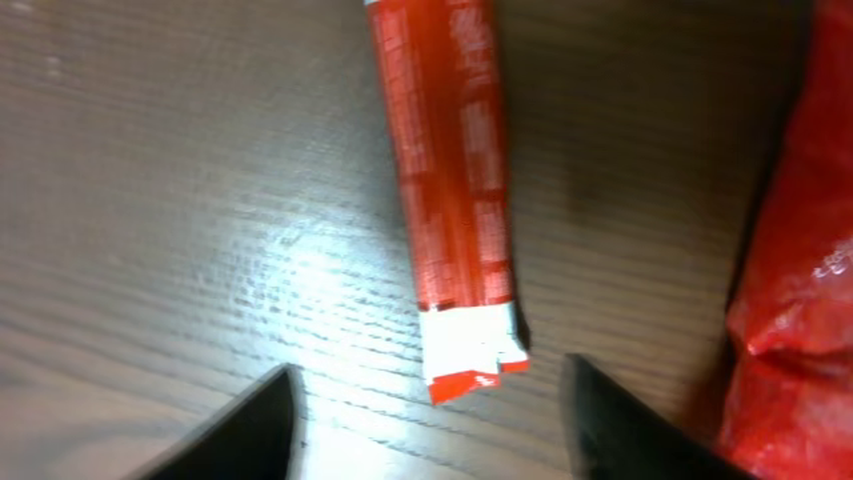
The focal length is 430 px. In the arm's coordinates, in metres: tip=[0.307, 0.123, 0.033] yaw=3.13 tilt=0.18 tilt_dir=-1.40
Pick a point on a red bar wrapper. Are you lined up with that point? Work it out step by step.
Red bar wrapper: at (433, 35)
Spot straight below the gripper: (426, 324)
Error right in the image ≈ 0.001 m
Error up in the image ≈ 0.079 m
Image right, in the arm's axes = (cos(yaw), sin(yaw)) = (cos(3.13), sin(3.13)) = (-1.000, 0.012)
Image up, in the arm's axes = (-sin(yaw), cos(yaw)) = (-0.012, -1.000)
Move = error right * image right + error up * image up = 0.001 * (-1.000, 0.012) + 0.079 * (-0.012, -1.000) = (-0.002, -0.079) m
Target = tip + move = (0.307, 0.123) + (-0.002, -0.079) = (0.305, 0.044) m
Distance to move = sqrt((-0.002)^2 + (-0.079)^2) = 0.079 m
Lined up (within 0.02 m)? 0.079 >= 0.02, so no
